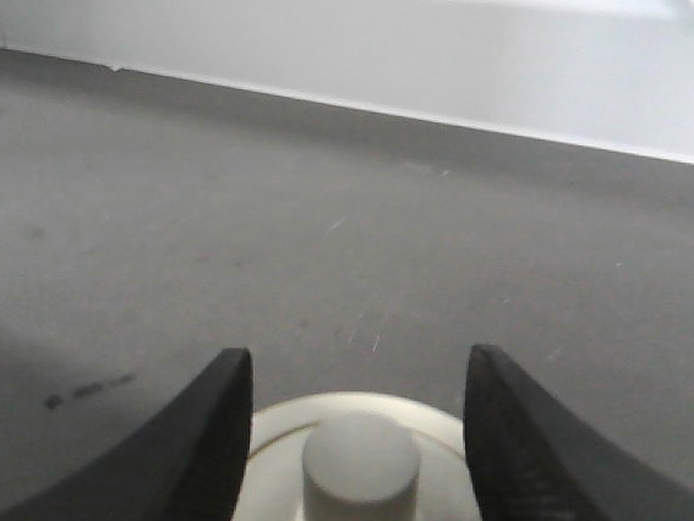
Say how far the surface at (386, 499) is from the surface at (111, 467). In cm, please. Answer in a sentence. The vector from the surface at (386, 499) to the surface at (111, 467) has a length of 5 centimeters.
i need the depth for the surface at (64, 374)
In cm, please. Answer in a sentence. The camera sees the surface at (64, 374) at a depth of 29 centimeters.
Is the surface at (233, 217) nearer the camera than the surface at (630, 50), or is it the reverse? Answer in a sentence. Of the surface at (630, 50) and the surface at (233, 217), the one nearer the lens is the surface at (233, 217).
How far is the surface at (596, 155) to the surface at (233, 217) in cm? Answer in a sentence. Taking depth into account, the surface at (596, 155) and the surface at (233, 217) are 37 centimeters apart.
